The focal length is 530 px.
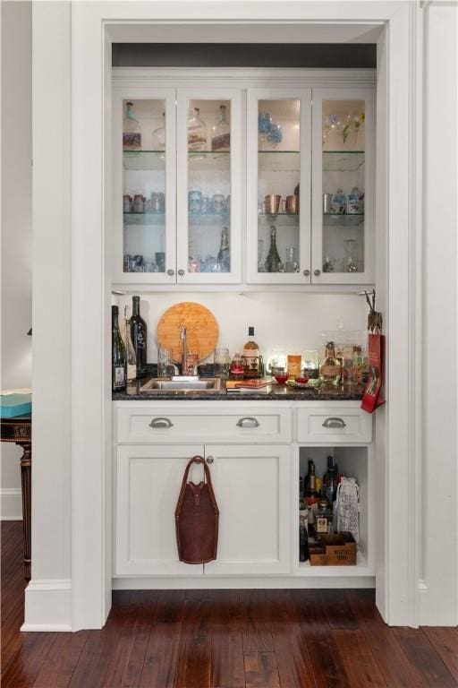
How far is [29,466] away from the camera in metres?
2.37

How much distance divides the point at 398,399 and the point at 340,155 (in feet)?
4.19

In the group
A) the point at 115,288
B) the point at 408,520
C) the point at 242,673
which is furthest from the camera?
the point at 115,288

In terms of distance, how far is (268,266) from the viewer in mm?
2707

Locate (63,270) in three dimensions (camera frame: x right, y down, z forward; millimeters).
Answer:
(-664, -292, 2137)

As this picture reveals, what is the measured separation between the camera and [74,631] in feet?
6.93

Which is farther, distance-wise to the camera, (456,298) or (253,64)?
(253,64)

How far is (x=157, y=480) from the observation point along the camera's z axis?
92.2 inches

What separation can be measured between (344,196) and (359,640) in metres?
1.98

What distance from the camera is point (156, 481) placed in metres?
2.34

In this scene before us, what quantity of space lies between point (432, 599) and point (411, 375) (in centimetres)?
91

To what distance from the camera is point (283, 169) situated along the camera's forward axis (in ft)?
8.79

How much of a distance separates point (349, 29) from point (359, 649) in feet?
7.92

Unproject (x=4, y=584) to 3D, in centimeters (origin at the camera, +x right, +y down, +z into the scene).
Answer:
(-103, 110, 245)

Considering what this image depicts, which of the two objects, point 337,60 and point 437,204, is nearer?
point 437,204

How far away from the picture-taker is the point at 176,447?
2.34 m

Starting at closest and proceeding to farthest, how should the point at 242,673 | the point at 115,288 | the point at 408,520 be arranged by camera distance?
the point at 242,673, the point at 408,520, the point at 115,288

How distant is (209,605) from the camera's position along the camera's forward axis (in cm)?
231

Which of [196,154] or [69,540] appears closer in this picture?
[69,540]

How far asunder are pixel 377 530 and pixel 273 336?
1185 mm

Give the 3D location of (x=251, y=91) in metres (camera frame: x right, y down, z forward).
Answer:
(0.11, -1.23, 2.62)

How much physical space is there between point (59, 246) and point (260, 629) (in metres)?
1.72

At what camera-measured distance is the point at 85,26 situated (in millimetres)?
2107
